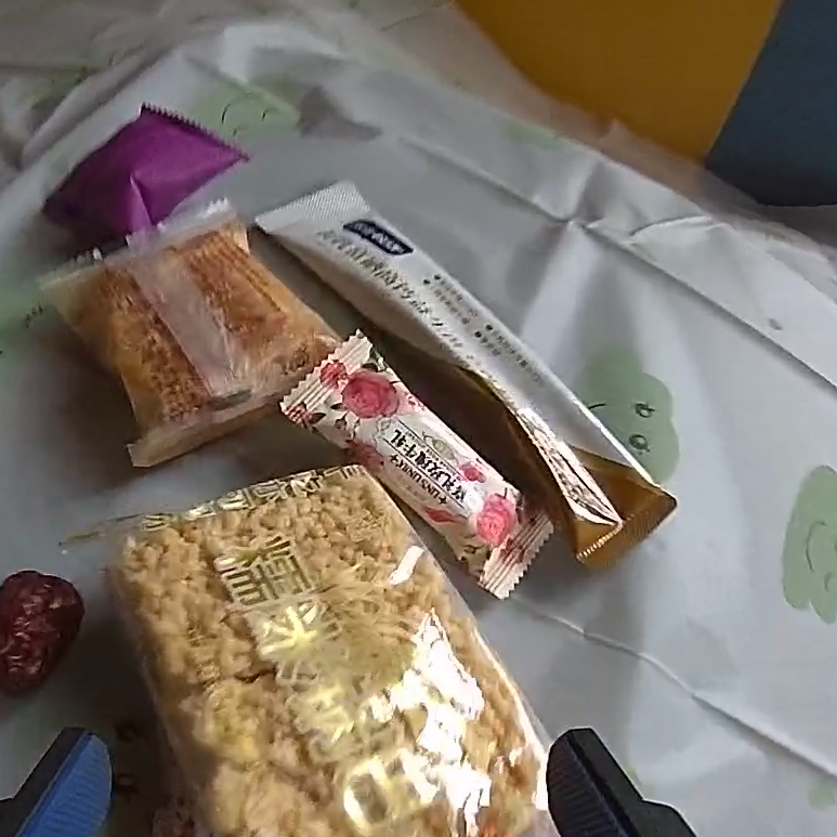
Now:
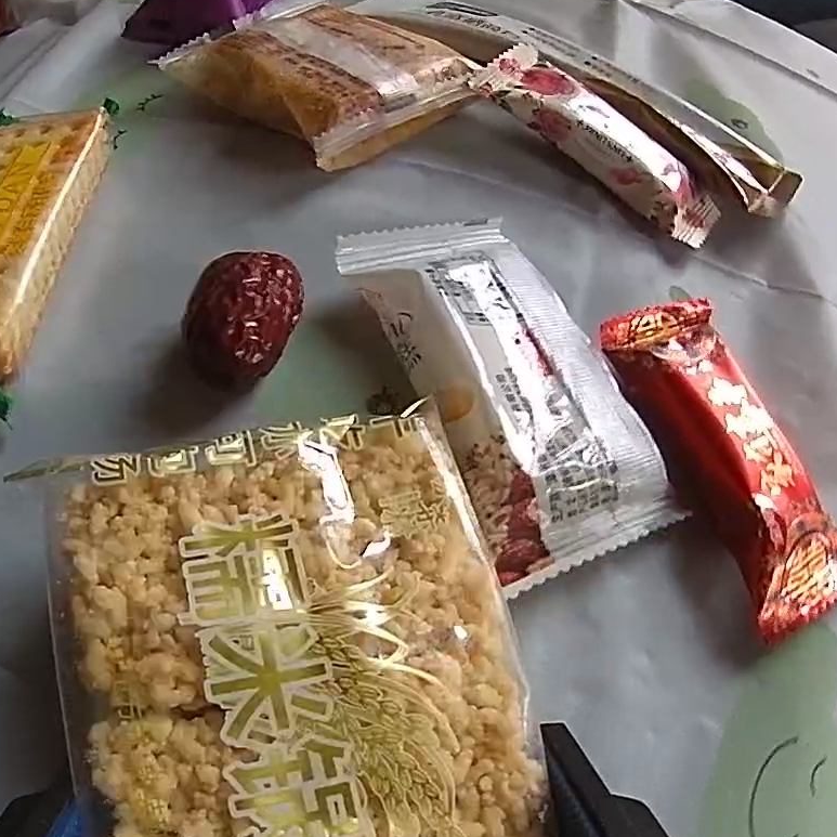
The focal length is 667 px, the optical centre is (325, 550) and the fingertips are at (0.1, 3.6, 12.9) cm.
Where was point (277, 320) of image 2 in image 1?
[49, 643]
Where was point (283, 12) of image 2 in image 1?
[178, 233]
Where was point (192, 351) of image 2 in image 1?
out of view
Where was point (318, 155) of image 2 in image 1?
[136, 455]
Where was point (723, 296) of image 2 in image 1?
[515, 651]
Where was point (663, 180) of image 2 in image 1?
[480, 523]
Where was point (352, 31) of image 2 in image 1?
[221, 288]
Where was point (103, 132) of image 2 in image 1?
out of view
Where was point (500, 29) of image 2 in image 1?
[396, 281]
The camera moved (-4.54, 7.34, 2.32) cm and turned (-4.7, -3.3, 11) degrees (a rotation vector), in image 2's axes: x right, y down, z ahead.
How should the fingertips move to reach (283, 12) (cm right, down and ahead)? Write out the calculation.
In image 1: (178, 233)
Lens distortion: too large to triangulate
Depth ≈ 17.4 cm
Right of the camera ≈ -1.5 cm
Down from the camera ≈ -18.6 cm
From the fingertips = (right, down, depth) − fingertips = (-1.5, -18.6, 17.4) − (0.1, 3.6, 12.9) = (-1.6, -22.2, 4.5) cm
Would closing now pinch that exact spot? no
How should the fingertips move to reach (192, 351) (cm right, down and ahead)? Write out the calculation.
In image 1: out of view, so can't triangulate
Depth ≈ 13.8 cm
Right of the camera ≈ -2.9 cm
Down from the camera ≈ -4.3 cm
From the fingertips = (right, down, depth) − fingertips = (-2.9, -4.3, 13.8) − (0.1, 3.6, 12.9) = (-3.0, -7.9, 0.9) cm
Would closing now pinch that exact spot? no
